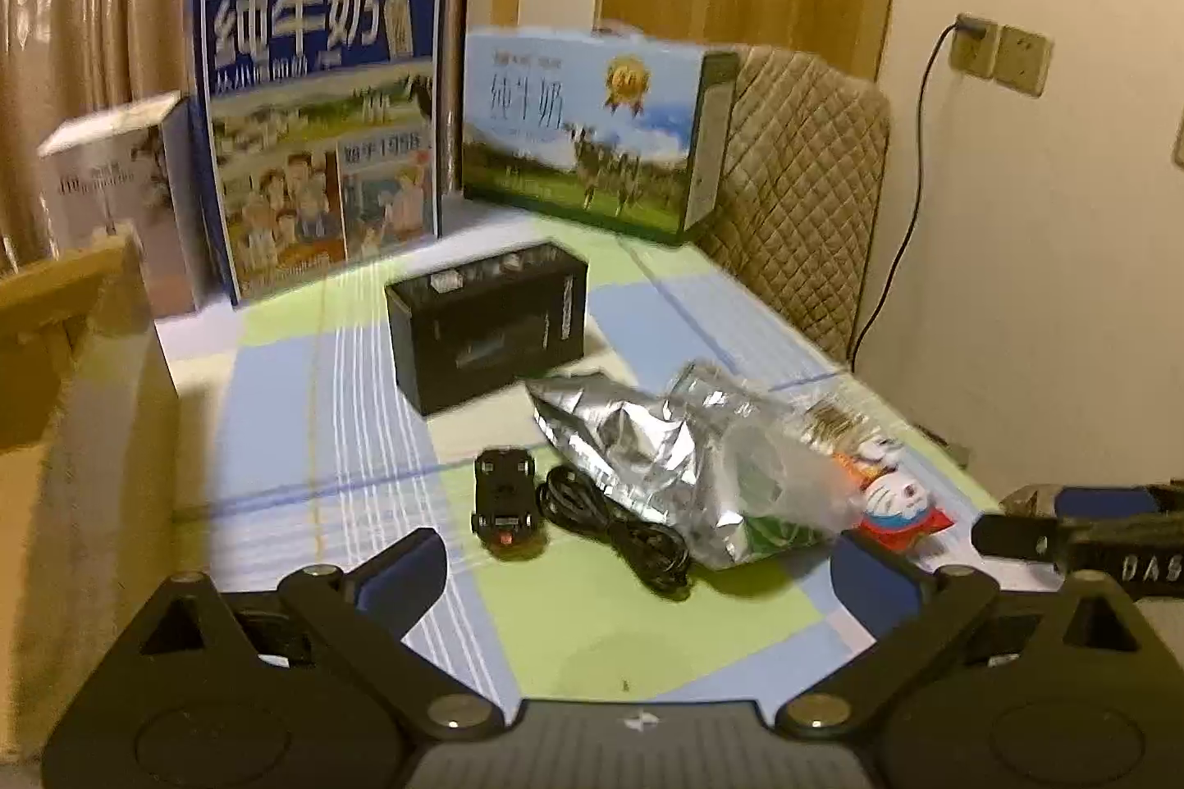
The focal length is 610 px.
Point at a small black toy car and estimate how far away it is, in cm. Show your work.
Location: (507, 503)
Edge pixels: (475, 500), (538, 500)
Size in pixels = 538 - 475 = 63 px
Actual size ≈ 3.3 cm
Depth = focal length × actual size / size in pixels = 610 × 3.3 / 63 = 32.0 cm
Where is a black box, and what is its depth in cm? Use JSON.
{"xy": [489, 327], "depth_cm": 37.3}
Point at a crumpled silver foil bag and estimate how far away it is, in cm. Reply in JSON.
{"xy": [657, 450], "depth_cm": 32.9}
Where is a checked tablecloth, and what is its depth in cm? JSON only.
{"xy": [575, 631], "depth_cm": 26.8}
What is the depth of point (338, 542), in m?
0.29
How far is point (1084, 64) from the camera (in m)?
0.56
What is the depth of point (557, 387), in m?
0.36
